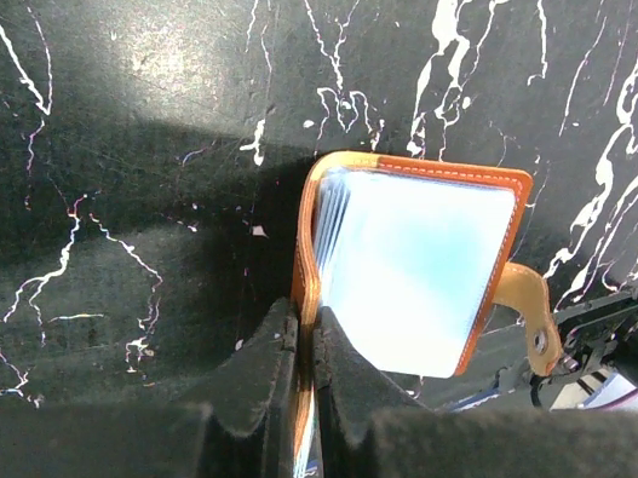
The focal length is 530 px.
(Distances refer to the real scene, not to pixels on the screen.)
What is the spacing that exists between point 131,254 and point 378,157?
0.090 metres

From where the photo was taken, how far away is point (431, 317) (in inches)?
8.35

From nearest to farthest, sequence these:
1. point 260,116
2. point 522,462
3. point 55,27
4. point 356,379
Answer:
point 522,462, point 356,379, point 55,27, point 260,116

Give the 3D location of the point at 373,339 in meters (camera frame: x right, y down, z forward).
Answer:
(0.022, 0.042, 0.217)

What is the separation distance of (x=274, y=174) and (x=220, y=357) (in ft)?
0.274

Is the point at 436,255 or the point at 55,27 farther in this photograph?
the point at 436,255

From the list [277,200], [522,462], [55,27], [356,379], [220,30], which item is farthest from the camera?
[277,200]

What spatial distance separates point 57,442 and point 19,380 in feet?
0.558

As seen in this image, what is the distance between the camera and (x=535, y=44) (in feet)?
0.701

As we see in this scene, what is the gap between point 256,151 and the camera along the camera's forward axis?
175 mm

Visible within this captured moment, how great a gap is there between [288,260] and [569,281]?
223mm

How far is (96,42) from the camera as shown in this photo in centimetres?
13.4

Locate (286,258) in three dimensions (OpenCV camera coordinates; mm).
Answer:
(-13, 8, 206)

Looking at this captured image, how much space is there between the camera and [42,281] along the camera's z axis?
16.0cm

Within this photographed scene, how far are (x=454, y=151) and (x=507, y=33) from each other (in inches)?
1.95

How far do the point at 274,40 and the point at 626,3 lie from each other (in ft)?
0.556

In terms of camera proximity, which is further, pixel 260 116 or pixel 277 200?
pixel 277 200

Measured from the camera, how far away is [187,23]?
0.143 meters

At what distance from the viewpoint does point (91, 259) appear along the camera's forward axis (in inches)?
6.48

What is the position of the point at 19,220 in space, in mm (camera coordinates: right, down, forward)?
(-85, -5, 147)

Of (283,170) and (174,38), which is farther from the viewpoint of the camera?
(283,170)

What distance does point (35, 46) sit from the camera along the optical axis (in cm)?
12.8

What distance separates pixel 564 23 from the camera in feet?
0.709
